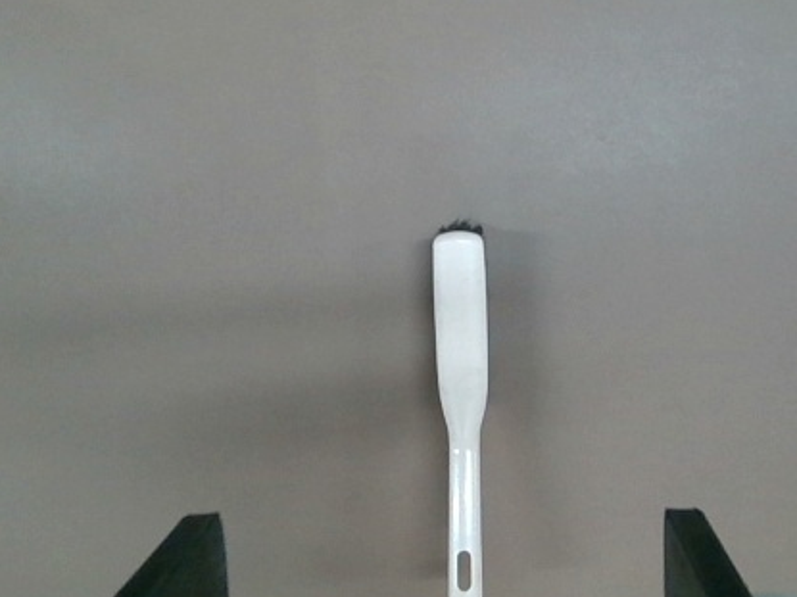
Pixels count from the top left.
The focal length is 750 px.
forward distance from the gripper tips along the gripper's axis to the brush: 388 mm
